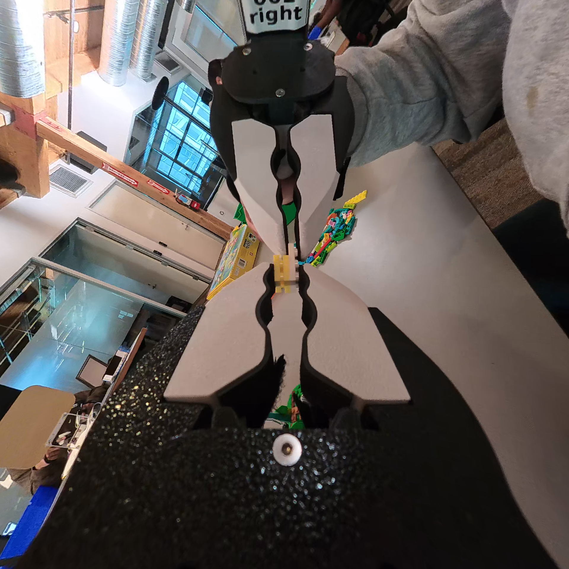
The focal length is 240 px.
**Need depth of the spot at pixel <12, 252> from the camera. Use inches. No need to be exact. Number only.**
125

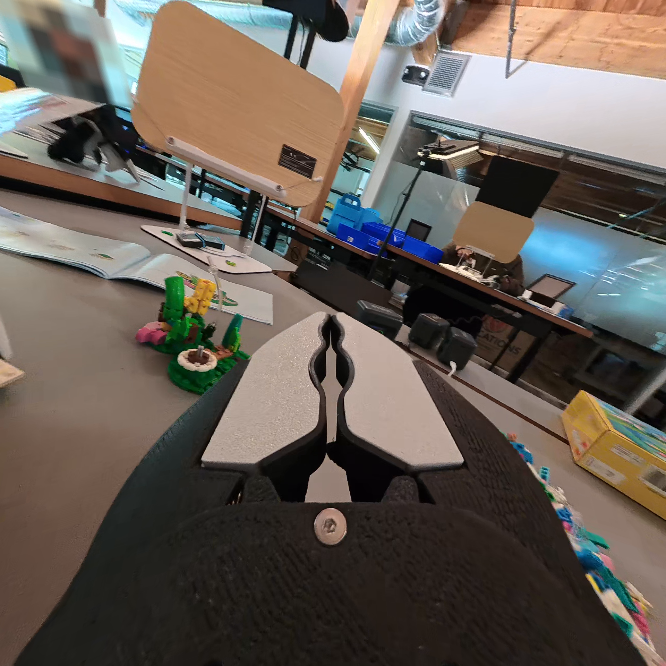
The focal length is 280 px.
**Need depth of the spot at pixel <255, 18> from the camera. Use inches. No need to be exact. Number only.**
137

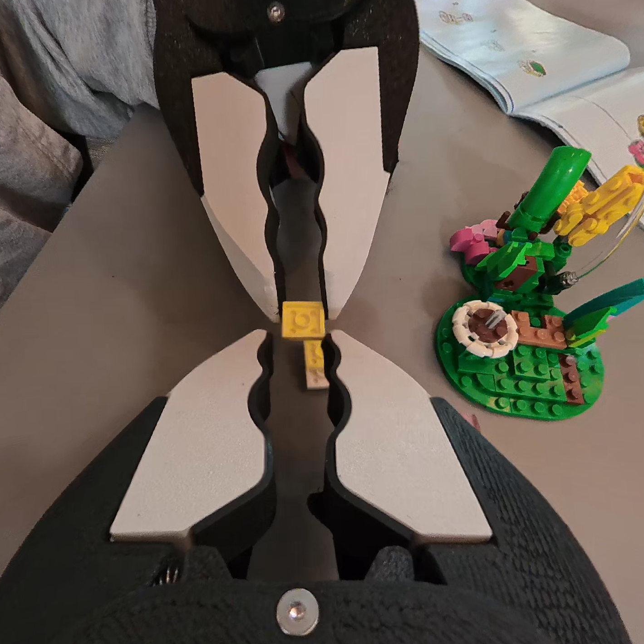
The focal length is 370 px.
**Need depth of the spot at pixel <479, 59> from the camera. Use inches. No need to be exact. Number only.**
12

